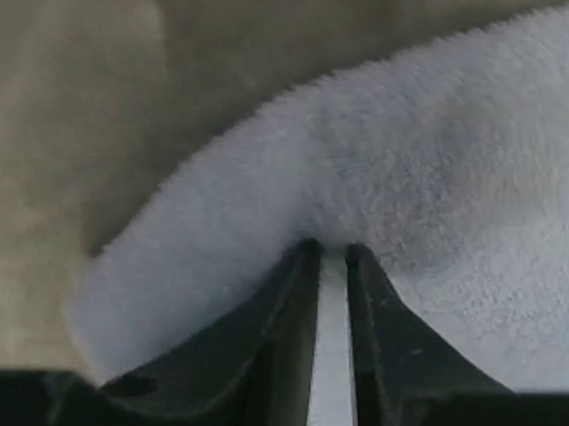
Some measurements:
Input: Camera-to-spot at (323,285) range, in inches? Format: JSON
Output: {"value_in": 6.3}
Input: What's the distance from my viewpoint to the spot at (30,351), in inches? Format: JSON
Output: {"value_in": 6.7}
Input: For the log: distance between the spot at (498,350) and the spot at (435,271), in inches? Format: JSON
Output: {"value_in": 1.3}
